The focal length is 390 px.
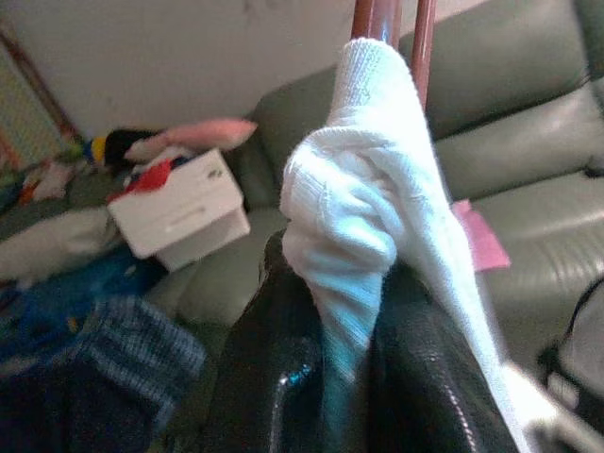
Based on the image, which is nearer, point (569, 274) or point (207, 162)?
point (569, 274)

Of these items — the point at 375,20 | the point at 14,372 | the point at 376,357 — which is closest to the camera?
the point at 376,357

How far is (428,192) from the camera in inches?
2.64

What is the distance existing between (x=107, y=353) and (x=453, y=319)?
38.08 inches

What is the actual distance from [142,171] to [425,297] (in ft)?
4.307

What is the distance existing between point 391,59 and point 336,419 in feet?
0.230

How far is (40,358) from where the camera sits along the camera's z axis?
0.805m

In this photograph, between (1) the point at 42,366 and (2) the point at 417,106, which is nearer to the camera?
(2) the point at 417,106

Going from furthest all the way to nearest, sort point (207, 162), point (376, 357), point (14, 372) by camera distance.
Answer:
point (207, 162) → point (14, 372) → point (376, 357)

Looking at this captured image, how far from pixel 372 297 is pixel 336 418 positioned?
21 millimetres

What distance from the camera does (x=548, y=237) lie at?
935mm

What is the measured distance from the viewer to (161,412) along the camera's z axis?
876mm

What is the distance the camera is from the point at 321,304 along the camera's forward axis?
0.063 m

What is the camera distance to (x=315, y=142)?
6.9cm

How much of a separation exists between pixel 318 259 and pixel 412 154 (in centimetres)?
2.5

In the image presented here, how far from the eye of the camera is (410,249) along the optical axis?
0.070 meters

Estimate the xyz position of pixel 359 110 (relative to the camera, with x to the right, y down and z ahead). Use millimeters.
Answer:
(10, -21, 71)

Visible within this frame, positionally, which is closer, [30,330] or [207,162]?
[30,330]

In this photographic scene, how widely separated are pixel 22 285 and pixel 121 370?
0.289 meters

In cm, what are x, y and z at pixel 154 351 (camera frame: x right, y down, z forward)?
(-36.0, 30.4, 90.3)

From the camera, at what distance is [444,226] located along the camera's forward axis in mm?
70

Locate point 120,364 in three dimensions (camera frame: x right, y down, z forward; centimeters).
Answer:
(-42.5, 32.4, 87.0)

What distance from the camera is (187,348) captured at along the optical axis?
924mm
